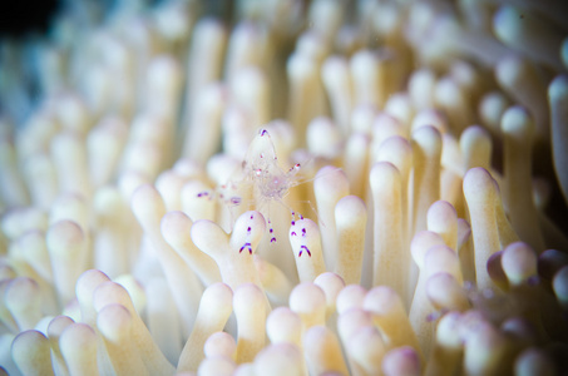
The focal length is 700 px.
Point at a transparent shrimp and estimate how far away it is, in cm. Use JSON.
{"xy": [260, 181], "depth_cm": 13.5}
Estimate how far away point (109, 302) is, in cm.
11.9
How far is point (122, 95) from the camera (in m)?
0.18
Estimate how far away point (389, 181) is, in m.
0.12
